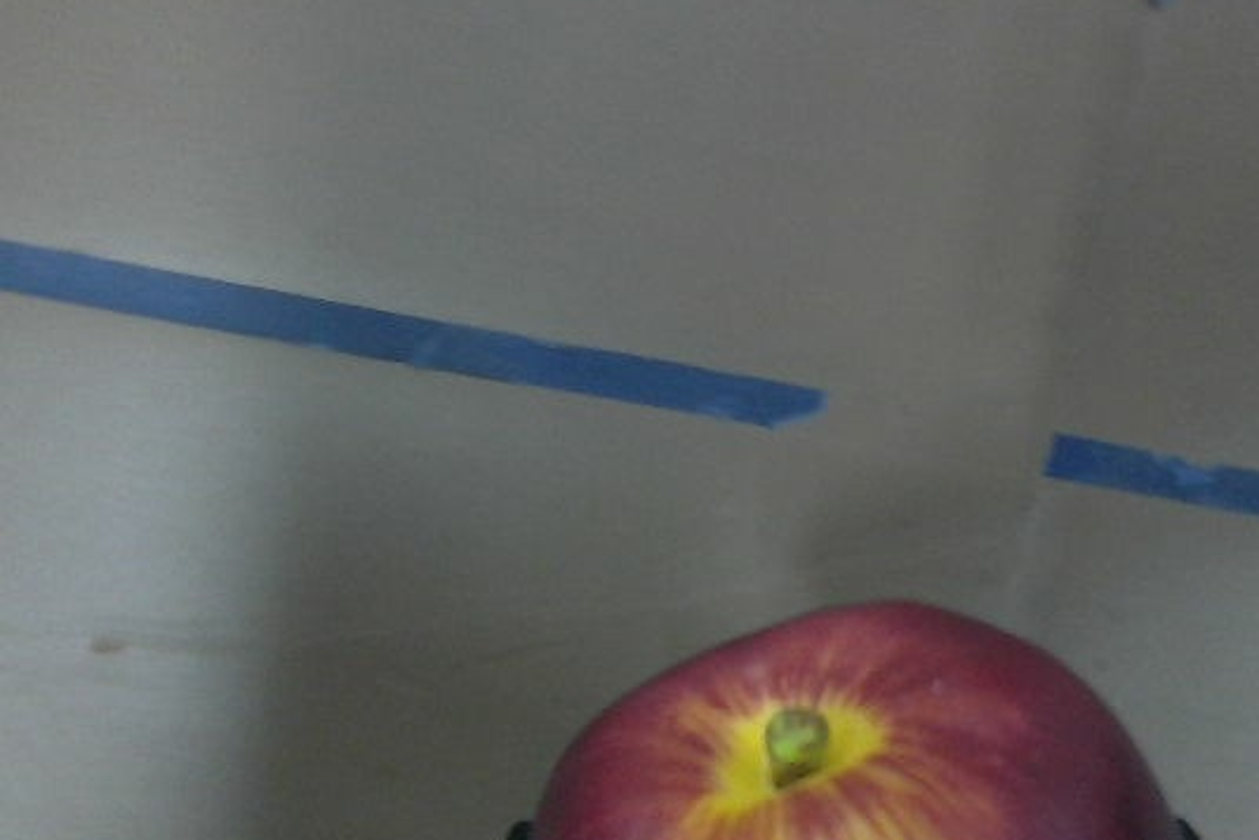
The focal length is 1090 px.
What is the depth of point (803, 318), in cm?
22.9
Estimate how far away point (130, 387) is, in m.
0.22
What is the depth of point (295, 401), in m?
0.22
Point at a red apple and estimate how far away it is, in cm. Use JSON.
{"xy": [864, 815], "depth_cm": 11.3}
